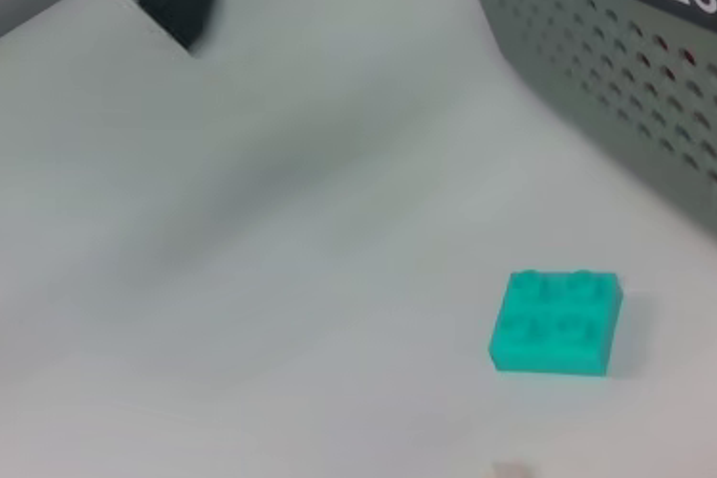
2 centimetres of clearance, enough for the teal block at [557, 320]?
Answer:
No
